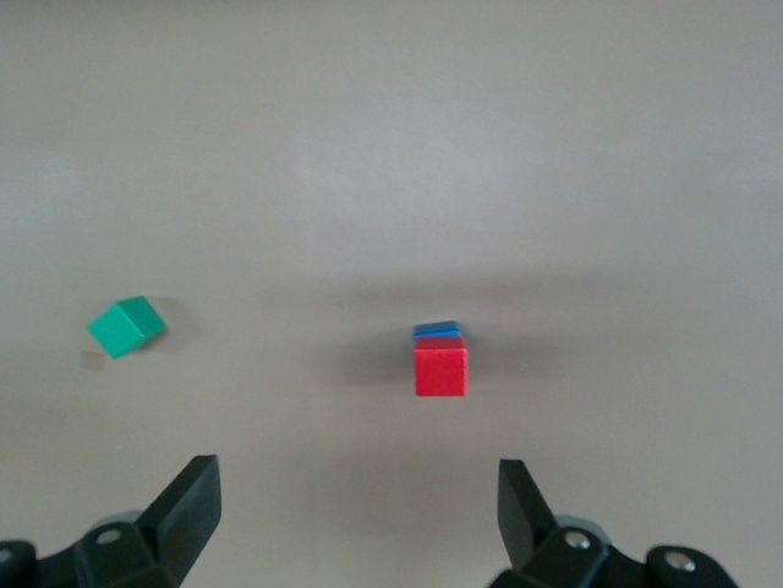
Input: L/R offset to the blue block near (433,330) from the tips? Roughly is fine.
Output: Best guess: 0.06 metres right.
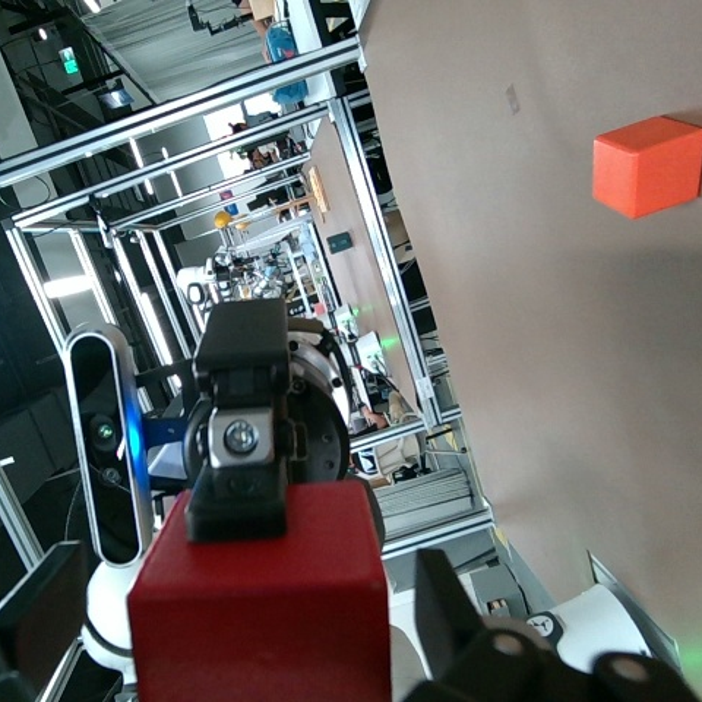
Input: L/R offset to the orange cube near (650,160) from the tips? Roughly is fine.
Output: Best guess: 0.25 metres right.
